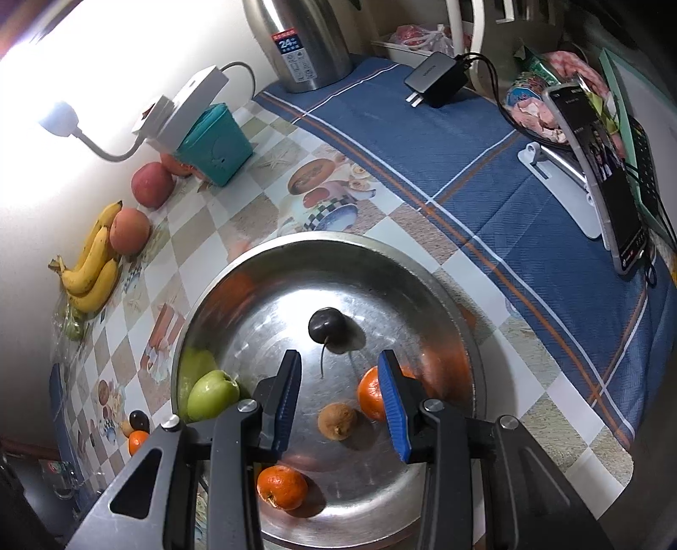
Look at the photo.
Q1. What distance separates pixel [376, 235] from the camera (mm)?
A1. 202 mm.

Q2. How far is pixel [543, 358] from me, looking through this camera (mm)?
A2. 136 mm.

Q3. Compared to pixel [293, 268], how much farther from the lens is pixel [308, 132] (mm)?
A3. 72 mm.

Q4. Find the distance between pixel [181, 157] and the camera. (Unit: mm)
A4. 230 mm.

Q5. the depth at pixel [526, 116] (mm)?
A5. 178 mm.

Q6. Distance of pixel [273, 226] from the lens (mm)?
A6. 235 mm.

